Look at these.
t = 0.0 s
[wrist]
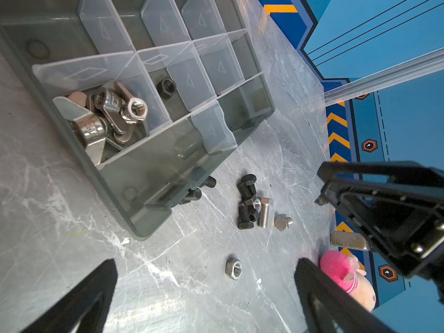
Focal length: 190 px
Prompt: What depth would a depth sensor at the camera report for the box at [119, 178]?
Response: approximately 0.182 metres

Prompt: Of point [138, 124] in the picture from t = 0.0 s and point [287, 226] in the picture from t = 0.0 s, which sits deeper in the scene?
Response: point [287, 226] in the picture from t = 0.0 s

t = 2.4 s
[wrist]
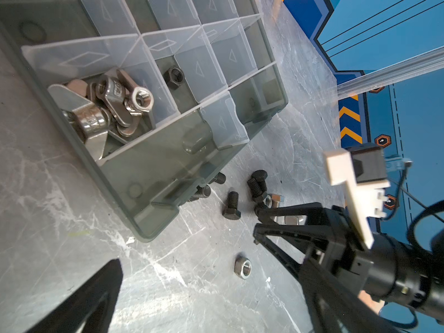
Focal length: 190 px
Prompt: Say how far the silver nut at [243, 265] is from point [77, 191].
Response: approximately 0.218 metres

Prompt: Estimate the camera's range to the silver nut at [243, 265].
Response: approximately 0.265 metres

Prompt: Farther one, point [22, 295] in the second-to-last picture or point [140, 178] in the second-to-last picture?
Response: point [140, 178] in the second-to-last picture

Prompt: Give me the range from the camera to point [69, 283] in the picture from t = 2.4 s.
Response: approximately 0.141 metres

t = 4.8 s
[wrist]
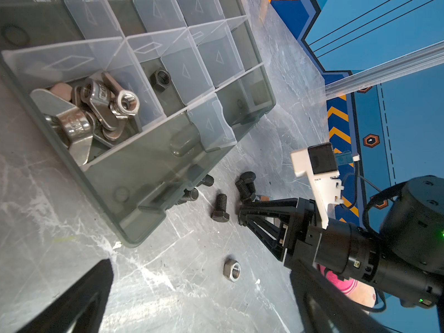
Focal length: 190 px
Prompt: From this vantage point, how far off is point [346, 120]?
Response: approximately 0.766 metres

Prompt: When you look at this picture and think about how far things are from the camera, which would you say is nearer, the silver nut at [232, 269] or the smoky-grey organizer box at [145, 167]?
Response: the smoky-grey organizer box

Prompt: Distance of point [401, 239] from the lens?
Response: approximately 0.199 metres

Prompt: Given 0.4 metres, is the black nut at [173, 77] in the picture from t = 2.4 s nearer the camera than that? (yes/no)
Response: yes

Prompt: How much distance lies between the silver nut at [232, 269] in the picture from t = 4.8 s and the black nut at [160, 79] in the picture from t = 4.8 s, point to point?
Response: approximately 0.248 metres

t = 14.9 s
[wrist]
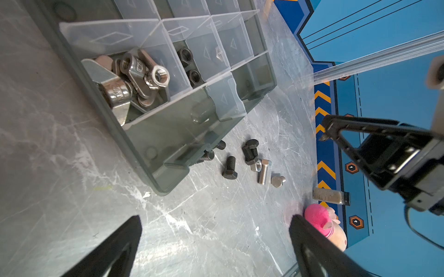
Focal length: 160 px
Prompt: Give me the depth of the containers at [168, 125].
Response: approximately 0.197 metres

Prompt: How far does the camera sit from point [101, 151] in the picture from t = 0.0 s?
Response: approximately 0.153 metres

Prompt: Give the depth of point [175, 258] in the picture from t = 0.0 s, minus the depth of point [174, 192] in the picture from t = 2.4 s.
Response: 0.039 metres

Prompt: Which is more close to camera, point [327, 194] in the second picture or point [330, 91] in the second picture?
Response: point [327, 194] in the second picture

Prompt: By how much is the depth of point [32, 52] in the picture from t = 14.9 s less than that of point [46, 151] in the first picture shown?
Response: 0.021 metres

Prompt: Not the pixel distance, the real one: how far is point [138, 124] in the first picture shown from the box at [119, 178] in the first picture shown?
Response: approximately 0.054 metres

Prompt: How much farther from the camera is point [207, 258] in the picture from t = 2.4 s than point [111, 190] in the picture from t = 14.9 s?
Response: 0.085 metres

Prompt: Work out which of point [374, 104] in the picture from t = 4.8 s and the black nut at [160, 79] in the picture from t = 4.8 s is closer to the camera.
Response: the black nut at [160, 79] in the picture from t = 4.8 s

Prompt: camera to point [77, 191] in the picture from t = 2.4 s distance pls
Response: approximately 0.149 metres

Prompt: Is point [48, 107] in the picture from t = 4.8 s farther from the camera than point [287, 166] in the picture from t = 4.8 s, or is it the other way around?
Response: point [287, 166] in the picture from t = 4.8 s

